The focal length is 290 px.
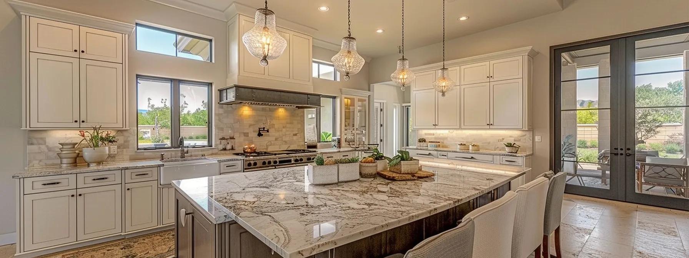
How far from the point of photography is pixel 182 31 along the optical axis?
4.32 m

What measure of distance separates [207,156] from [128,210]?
121cm

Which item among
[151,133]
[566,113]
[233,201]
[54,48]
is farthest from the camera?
[566,113]

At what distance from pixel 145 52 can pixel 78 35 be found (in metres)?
0.78

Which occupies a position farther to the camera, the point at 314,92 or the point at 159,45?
the point at 314,92

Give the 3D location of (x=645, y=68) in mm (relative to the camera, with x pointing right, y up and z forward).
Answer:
(4439, 887, 4227)

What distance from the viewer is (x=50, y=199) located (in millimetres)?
2900

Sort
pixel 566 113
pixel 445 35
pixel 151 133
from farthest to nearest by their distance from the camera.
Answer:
pixel 445 35
pixel 566 113
pixel 151 133

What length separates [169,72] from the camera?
418 cm

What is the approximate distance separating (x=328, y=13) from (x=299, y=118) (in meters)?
2.06

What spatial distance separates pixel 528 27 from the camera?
5.09m

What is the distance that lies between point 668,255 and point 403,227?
3.01 metres

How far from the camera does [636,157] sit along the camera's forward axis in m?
4.28

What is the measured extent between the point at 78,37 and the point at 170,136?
159 centimetres

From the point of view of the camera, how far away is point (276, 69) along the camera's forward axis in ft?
15.9

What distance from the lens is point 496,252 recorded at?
1.55 meters

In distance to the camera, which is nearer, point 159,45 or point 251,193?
point 251,193

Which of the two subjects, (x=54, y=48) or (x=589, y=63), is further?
(x=589, y=63)

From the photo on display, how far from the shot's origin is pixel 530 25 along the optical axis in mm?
5070

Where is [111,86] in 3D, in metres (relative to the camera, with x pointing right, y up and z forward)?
(-2.81, 0.52, 3.45)

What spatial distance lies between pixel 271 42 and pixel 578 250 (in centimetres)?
355

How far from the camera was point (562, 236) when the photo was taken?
322 cm

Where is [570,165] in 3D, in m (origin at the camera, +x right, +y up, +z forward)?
(3.81, -0.62, 4.83)
